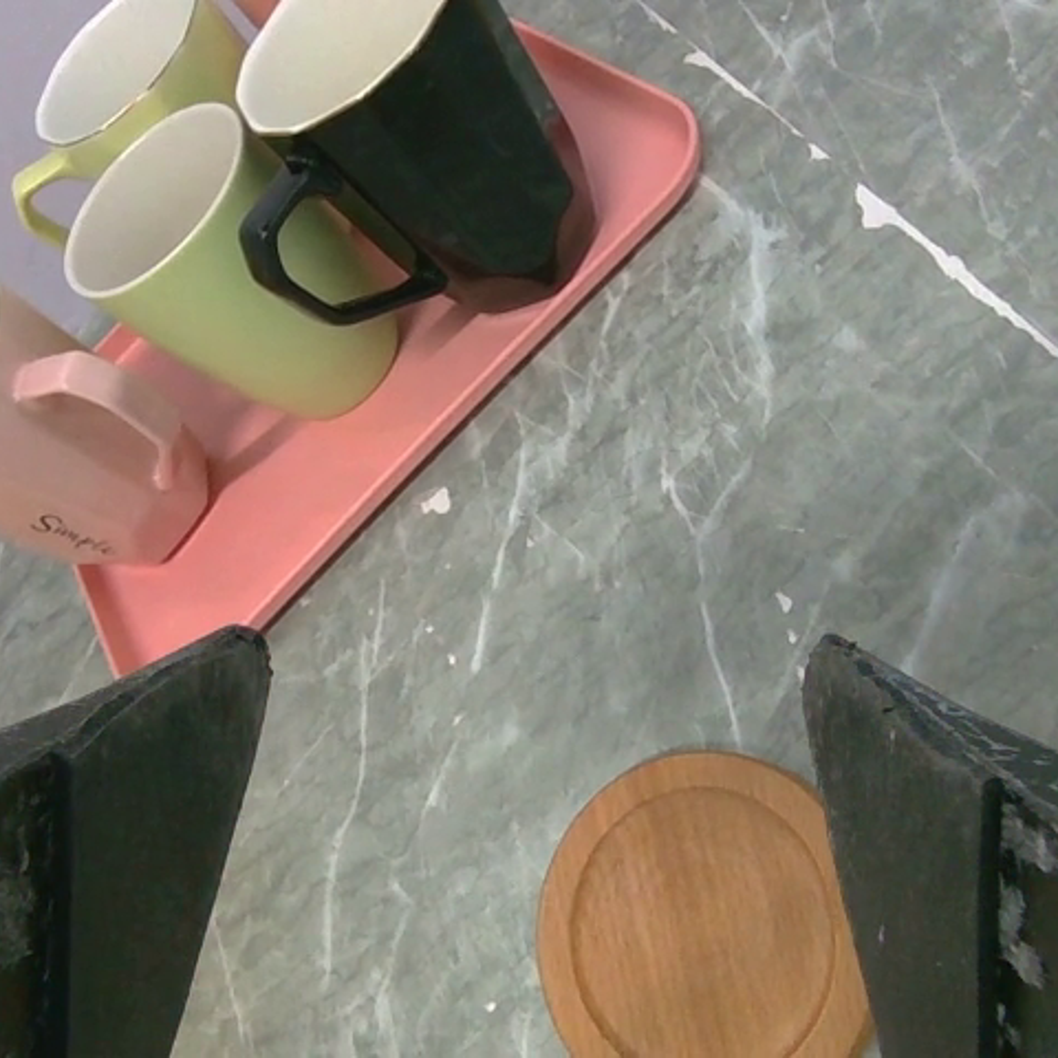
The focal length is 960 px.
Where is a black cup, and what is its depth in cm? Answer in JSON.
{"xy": [411, 122], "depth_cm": 27.5}
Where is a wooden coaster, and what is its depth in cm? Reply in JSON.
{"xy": [697, 957], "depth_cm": 23.3}
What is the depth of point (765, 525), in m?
0.28
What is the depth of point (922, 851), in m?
0.10
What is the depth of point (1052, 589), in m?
0.24
